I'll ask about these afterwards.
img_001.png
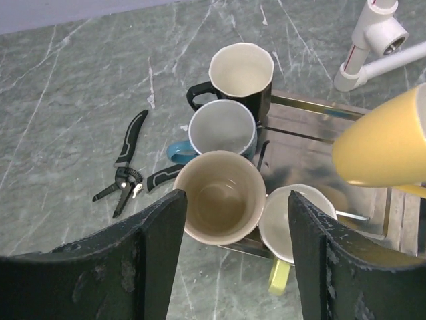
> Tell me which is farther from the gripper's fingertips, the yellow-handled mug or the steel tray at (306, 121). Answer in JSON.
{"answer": "steel tray"}
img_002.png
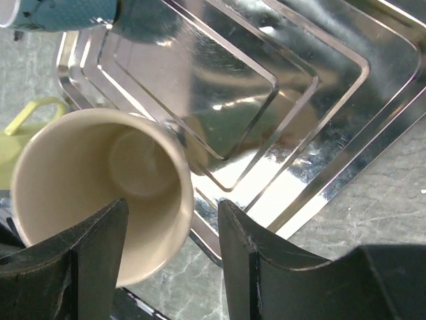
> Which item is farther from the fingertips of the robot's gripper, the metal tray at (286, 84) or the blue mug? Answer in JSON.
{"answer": "blue mug"}
